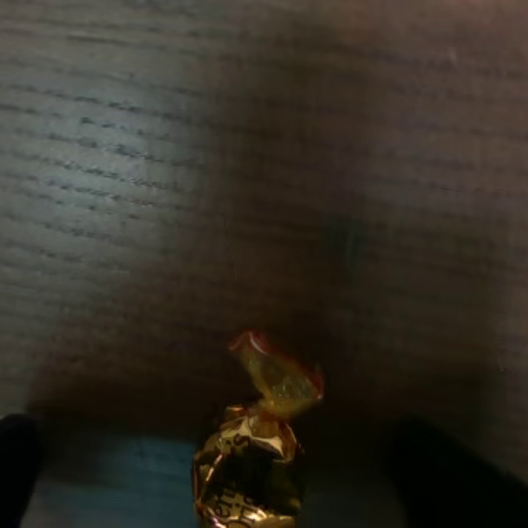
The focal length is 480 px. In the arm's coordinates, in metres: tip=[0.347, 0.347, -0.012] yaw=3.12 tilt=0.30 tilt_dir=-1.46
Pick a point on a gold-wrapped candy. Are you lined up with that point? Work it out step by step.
Gold-wrapped candy: at (247, 468)
Spot straight below the gripper: (223, 416)
Gap right in the picture: about 0.005 m
Gap up in the picture: about -0.002 m
Picture right, in the arm's axes = (cos(yaw), sin(yaw)) = (cos(3.12), sin(3.12)) = (-1.000, 0.022)
Picture up, in the arm's axes = (-sin(yaw), cos(yaw)) = (-0.022, -1.000)
Move = gap right * picture right + gap up * picture up = 0.005 * (-1.000, 0.022) + (-0.002) * (-0.022, -1.000) = (-0.005, 0.002) m
Goal = tip + move = (0.347, 0.347) + (-0.005, 0.002) = (0.342, 0.349) m
Distance to move = sqrt((-0.005)^2 + 0.002^2) = 0.005 m
Lined up (within 0.02 m)? 0.005 < 0.02, so yes
